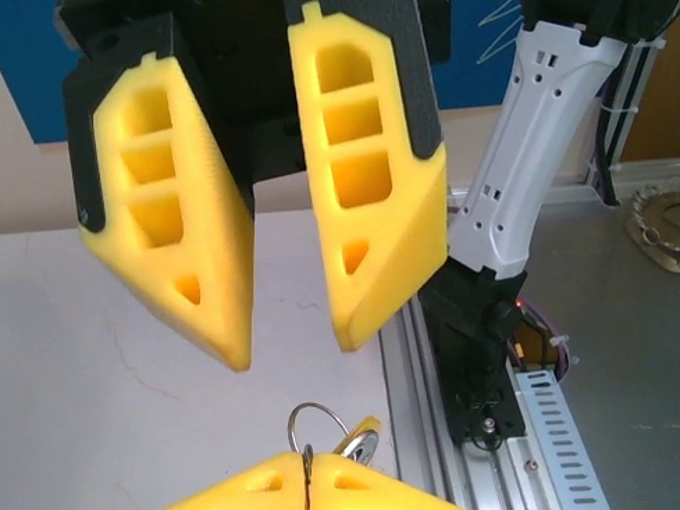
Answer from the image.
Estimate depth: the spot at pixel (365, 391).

It's about 56.6 cm away.

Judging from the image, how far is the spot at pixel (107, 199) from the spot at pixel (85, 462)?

Estimated: 50.7 cm.

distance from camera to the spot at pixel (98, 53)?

Around 11.9 cm.

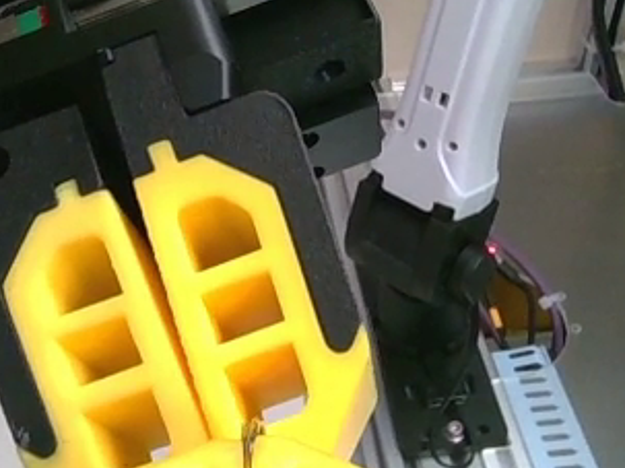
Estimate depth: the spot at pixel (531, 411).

It's about 56.2 cm away.

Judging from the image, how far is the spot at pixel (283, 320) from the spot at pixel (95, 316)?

Estimated: 2.8 cm.

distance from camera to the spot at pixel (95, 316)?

Around 11.7 cm.

